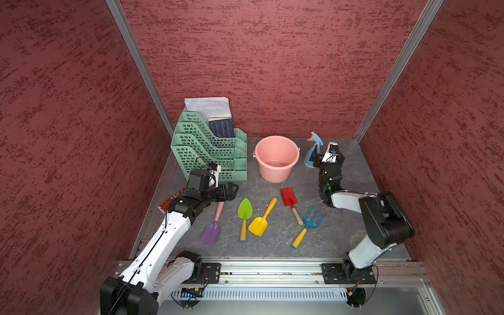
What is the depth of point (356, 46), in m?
0.834
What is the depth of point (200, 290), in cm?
73.1
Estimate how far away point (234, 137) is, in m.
1.129
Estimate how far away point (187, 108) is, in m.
1.028
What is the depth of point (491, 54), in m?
0.555
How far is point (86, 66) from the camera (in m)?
0.619
